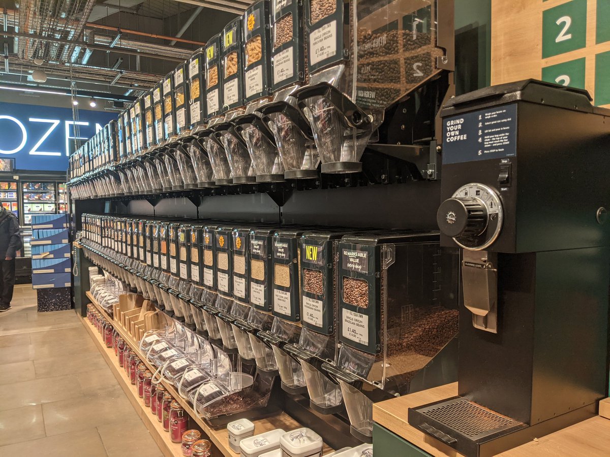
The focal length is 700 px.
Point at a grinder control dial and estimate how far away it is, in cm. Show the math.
Location: (471, 216)
Edge pixels: (455, 241), (491, 188)
Span in the image = √((491 - 455)² + (241 - 188)²) = 64 px
Physical span ≈ 11.9 cm
Depth = focal length × physical span / span in the image = 700 × 11.9 / 64 = 130.2 cm
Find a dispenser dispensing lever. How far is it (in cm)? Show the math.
Location: (481, 288)
Edge pixels: (476, 250), (486, 331)
Span in the image = √((486 - 476)² + (331 - 250)²) = 82 px
Physical span ≈ 15.6 cm
Depth = focal length × physical span / span in the image = 700 × 15.6 / 82 = 133.2 cm
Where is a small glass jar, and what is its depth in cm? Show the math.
Location: (177, 421)
Edge pixels: (177, 401), (177, 442)
Span in the image = 442 - 401 = 41 px
Physical span ≈ 16.5 cm
Depth = focal length × physical span / span in the image = 700 × 16.5 / 41 = 281.7 cm
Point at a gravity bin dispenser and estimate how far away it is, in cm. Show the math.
Location: (393, 319)
Edge pixels: (369, 439), (409, 231)
Span in the image = √((409 - 369)² + (439 - 231)²) = 212 px
Physical span ≈ 49.3 cm
Depth = focal length × physical span / span in the image = 700 × 49.3 / 212 = 162.8 cm
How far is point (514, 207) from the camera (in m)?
1.274
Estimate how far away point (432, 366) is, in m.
1.660
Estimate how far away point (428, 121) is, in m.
1.714
